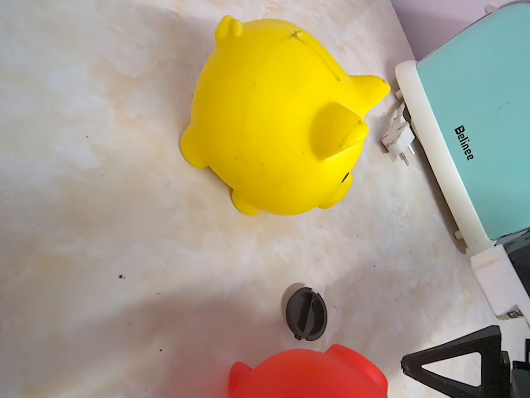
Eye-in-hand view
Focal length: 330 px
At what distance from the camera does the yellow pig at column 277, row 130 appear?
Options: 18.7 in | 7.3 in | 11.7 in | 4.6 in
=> 7.3 in
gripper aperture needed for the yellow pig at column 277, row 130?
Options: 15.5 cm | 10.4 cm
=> 10.4 cm
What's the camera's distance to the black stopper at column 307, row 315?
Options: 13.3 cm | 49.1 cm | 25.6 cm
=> 25.6 cm
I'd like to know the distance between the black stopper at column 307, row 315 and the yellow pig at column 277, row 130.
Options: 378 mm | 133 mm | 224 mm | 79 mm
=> 133 mm
